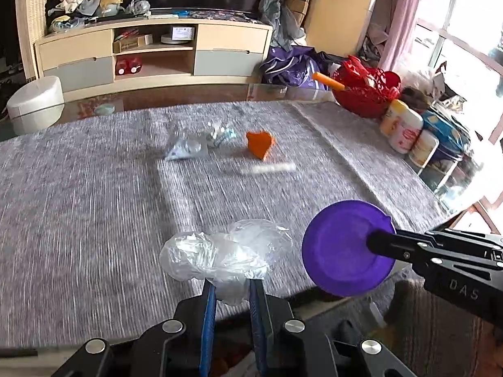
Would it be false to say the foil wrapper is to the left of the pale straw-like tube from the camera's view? no
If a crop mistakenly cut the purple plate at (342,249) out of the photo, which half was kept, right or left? left
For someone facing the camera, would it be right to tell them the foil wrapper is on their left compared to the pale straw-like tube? no
